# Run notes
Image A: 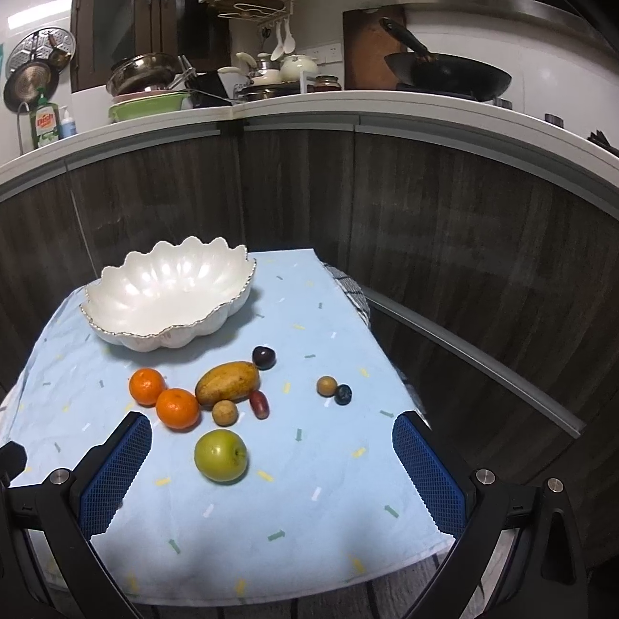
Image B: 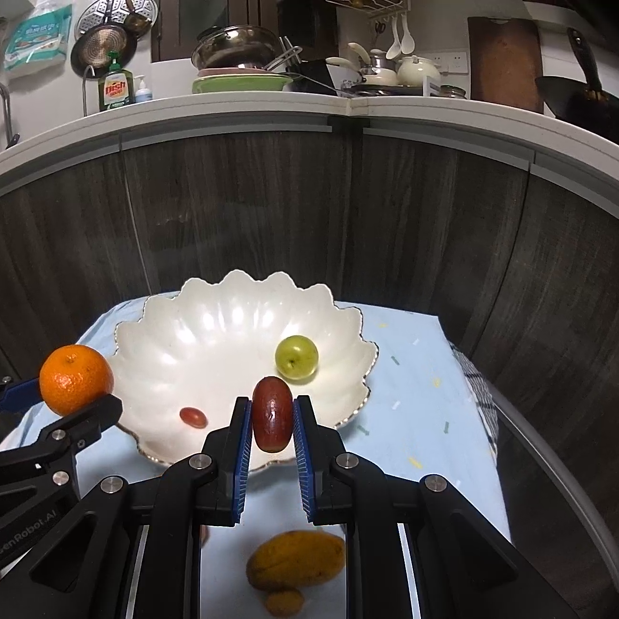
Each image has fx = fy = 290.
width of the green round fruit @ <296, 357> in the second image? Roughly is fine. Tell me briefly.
Approximately 0.05 m.

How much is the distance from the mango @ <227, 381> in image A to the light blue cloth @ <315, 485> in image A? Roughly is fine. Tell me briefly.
roughly 0.14 m

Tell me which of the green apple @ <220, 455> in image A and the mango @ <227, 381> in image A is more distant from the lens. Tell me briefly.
I'd go with the mango.

